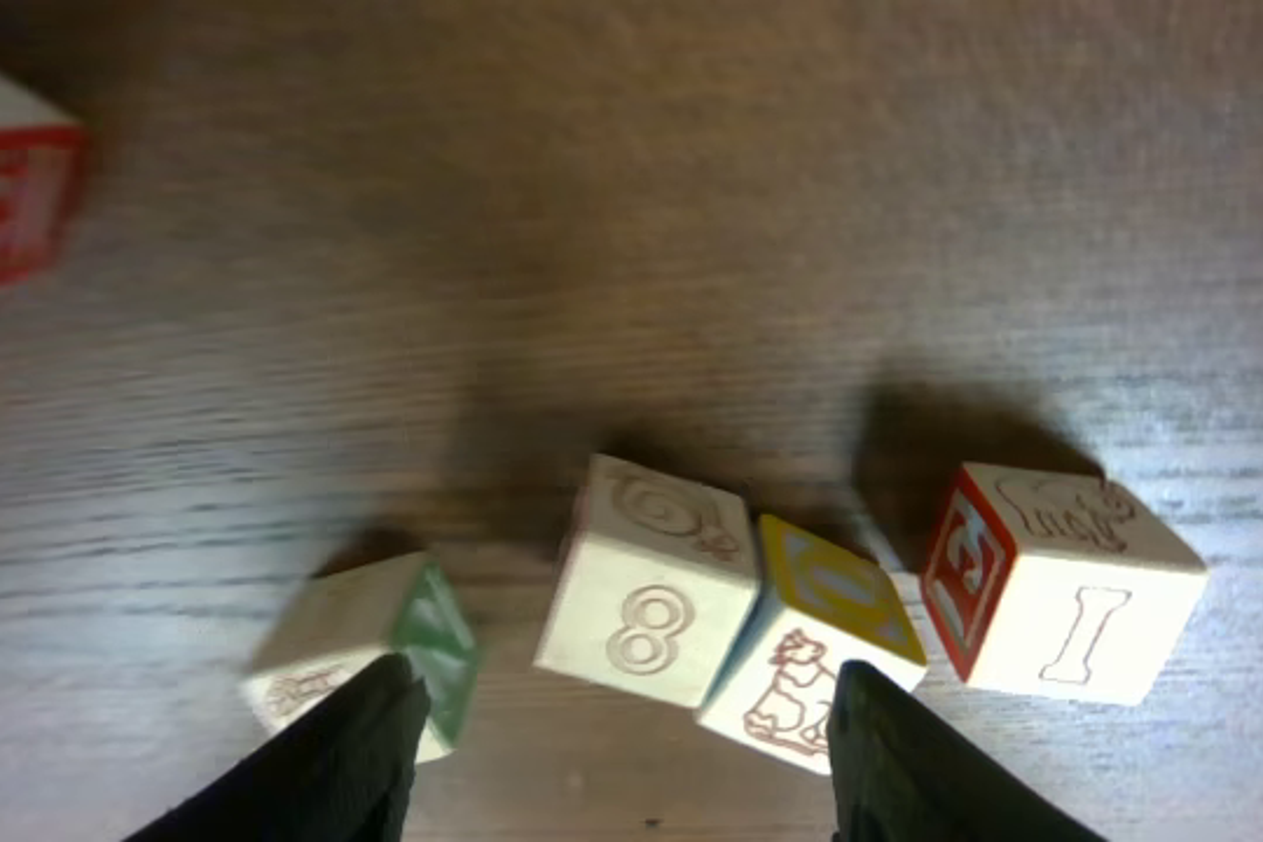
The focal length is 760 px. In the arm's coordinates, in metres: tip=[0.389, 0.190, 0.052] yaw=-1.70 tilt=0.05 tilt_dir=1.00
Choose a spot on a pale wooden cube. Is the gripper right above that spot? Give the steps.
Pale wooden cube: pixel (656, 595)
Spot straight below the gripper: (628, 562)
Gap right in the picture ≈ 0.005 m
Gap up in the picture ≈ -0.005 m
Picture right, in the arm's axes = (cos(yaw), sin(yaw)) = (cos(-1.70), sin(-1.70)) = (-0.129, -0.992)
Picture up, in the arm's axes = (-sin(yaw), cos(yaw)) = (0.992, -0.129)
Move = gap right × picture right + gap up × picture up = 0.005 × (-0.129, -0.992) + (-0.005) × (0.992, -0.129) = (-0.006, -0.004) m
Target = tip + move = (0.389, 0.190) + (-0.006, -0.004) = (0.383, 0.186) m
Distance to move = √((-0.006)² + (-0.004)²) = 0.007 m
Lined up (within 0.02 m)? 0.007 < 0.02, so yes
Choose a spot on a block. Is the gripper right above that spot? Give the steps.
Block: pixel (1065, 581)
Spot straight below the gripper: (628, 562)
Gap right in the picture ≈ 0.070 m
Gap up in the picture ≈ -0.001 m
Picture right, in the arm's axes = (cos(yaw), sin(yaw)) = (cos(-1.70), sin(-1.70)) = (-0.129, -0.992)
Picture up, in the arm's axes = (-sin(yaw), cos(yaw)) = (0.992, -0.129)
Move = gap right × picture right + gap up × picture up = 0.070 × (-0.129, -0.992) + (-0.001) × (0.992, -0.129) = (-0.010, -0.069) m
Target = tip + move = (0.389, 0.190) + (-0.010, -0.069) = (0.379, 0.121) m
Distance to move = √((-0.010)² + (-0.069)²) = 0.070 m
Lined up (within 0.02 m)? 0.070 ≥ 0.02, so no
